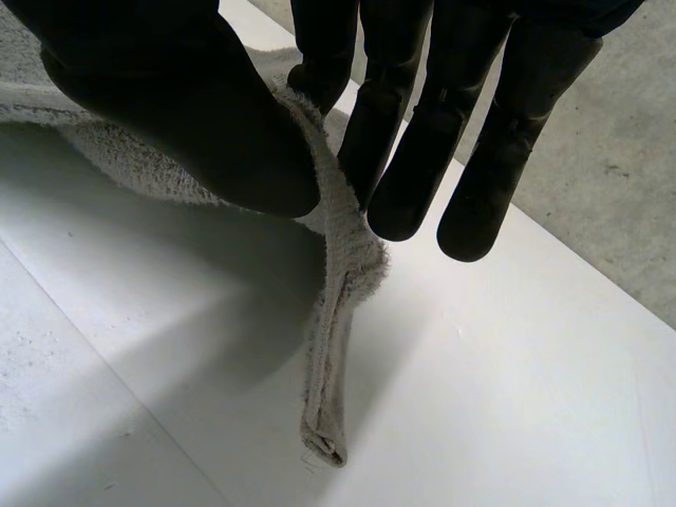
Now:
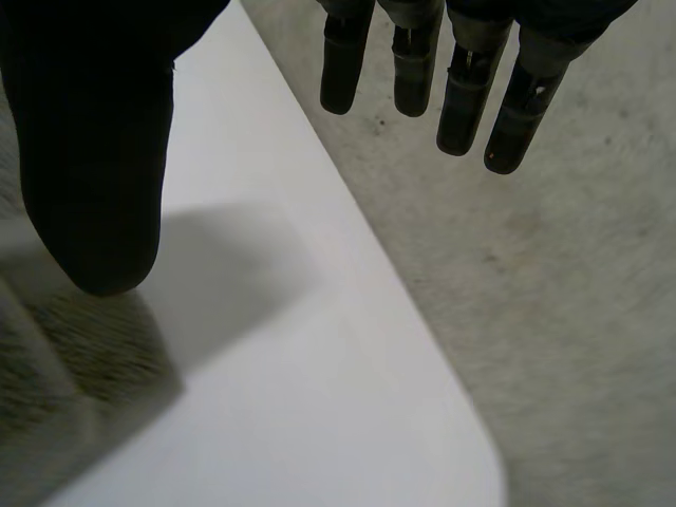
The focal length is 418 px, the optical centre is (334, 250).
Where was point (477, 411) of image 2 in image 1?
[654, 312]
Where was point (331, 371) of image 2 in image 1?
[513, 281]
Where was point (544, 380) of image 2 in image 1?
out of view
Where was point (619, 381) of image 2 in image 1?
out of view
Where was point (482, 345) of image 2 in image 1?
[634, 249]
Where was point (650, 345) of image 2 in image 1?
out of view
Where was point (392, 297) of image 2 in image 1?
[532, 231]
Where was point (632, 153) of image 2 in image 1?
out of view
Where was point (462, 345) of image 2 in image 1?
[613, 256]
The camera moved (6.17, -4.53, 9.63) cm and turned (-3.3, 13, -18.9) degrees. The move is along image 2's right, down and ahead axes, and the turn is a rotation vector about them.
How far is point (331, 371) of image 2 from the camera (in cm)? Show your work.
In image 1: (513, 281)
Lens distortion: small
Without the rotation = (513, 281) rotated by (3.3, -13, 18.9) degrees = (396, 294)
Shift in y = 294 - 371 = -77 px
Pixels from centre = 294 - 250 = 44 px
Depth = (focal length * move down - pixels from centre * move ahead) / shift = (418 * (-4.53) - 44 * 9.63) / (-77) = (-1893.54 - 423.72) / (-77) = -2317.26 / (-77) = 30.1 cm
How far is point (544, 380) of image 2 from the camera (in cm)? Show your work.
In image 1: out of view, so can't triangulate
Estimated depth ≈ 48.0 cm
